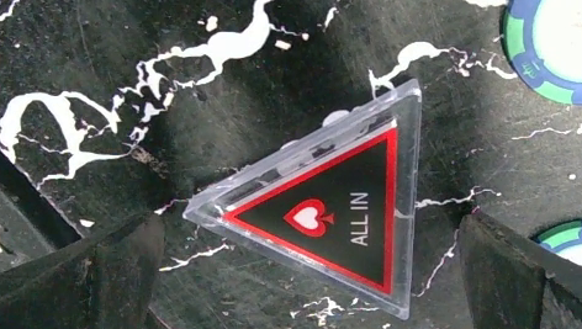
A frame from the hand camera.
Relative to the camera, point <190, 38> is deeper than point <497, 269> by 23 millimetres.
The additional distance from the camera to point <226, 269>, beyond point <435, 72>, is 40 millimetres.
Seen from the camera, point <0, 48> lies at a depth of 144 millimetres.
